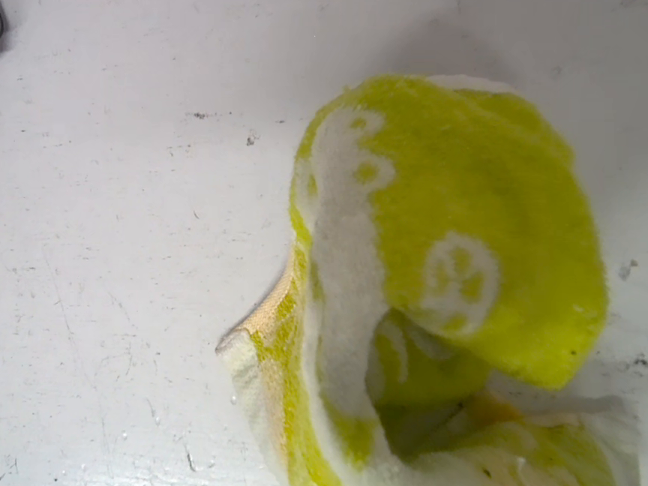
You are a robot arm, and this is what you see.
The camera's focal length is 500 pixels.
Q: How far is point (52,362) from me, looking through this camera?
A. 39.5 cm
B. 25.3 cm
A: B.
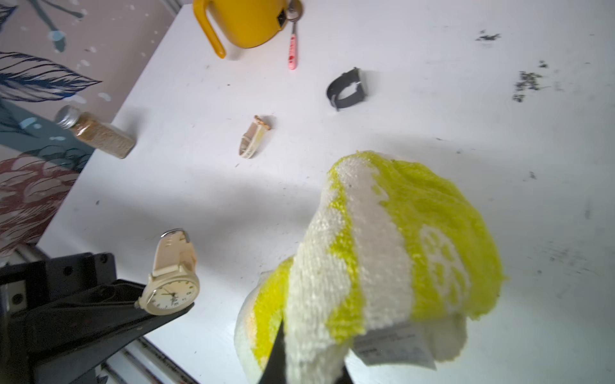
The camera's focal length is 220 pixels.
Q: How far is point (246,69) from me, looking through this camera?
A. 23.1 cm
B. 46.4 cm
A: B.
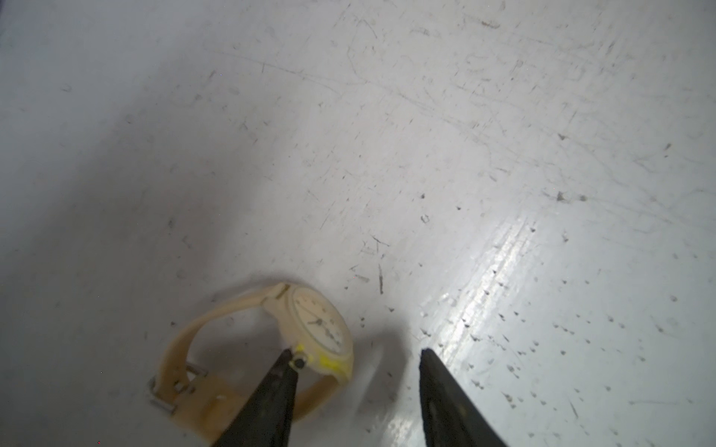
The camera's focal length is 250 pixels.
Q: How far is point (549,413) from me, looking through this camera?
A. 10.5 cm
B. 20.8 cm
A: A.
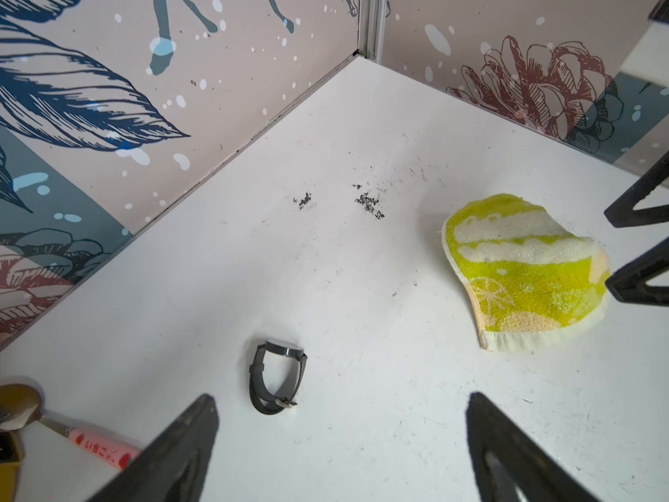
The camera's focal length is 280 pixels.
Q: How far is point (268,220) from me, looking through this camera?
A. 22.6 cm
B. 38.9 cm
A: B.
